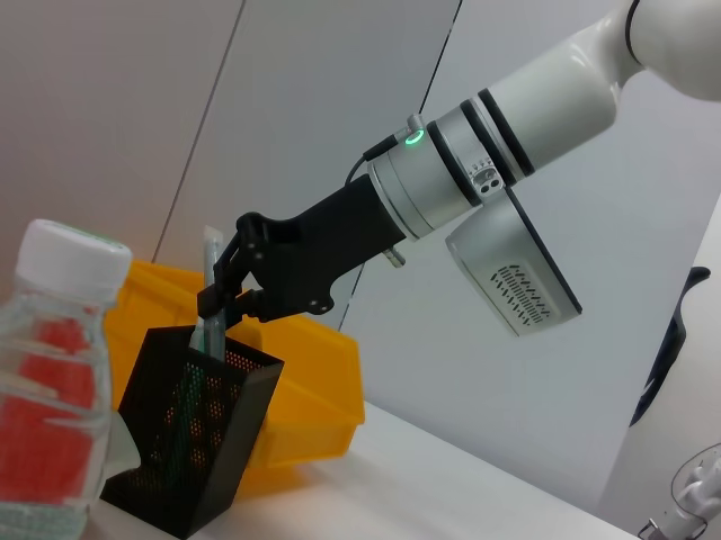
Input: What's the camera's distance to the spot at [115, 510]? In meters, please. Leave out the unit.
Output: 0.422
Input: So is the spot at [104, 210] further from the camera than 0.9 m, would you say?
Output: no
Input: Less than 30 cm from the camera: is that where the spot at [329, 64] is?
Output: no
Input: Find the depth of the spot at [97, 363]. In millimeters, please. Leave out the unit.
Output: 212
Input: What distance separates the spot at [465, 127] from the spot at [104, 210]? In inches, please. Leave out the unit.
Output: 13.0
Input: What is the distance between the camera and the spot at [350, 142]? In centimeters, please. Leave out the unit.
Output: 86.4
